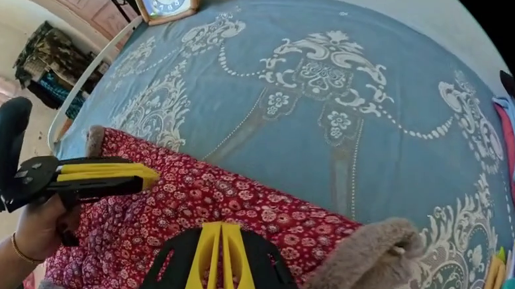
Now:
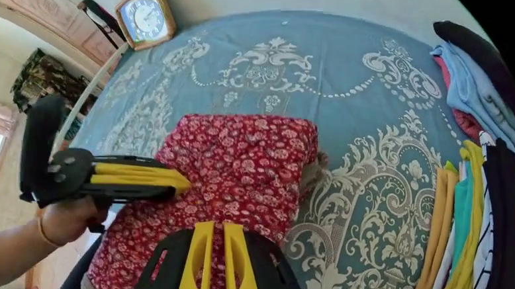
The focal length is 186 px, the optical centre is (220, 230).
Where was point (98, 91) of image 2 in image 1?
[104, 68]
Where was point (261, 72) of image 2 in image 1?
[321, 72]
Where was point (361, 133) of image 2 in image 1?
[440, 199]
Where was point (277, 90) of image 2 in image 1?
[345, 106]
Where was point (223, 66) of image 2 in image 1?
[265, 53]
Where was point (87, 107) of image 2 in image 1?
[92, 84]
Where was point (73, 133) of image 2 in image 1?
[73, 113]
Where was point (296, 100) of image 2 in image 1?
[373, 129]
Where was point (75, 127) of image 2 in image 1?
[76, 104]
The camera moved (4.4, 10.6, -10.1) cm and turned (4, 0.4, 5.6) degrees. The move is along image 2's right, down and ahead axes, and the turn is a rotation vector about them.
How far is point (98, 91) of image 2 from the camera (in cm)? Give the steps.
Match in image 1: (104, 68)
Lens distortion: too large to triangulate
Depth ≈ 126.4 cm
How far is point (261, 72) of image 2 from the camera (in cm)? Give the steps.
Match in image 1: (321, 72)
Lens distortion: too large to triangulate
Depth ≈ 33.4 cm
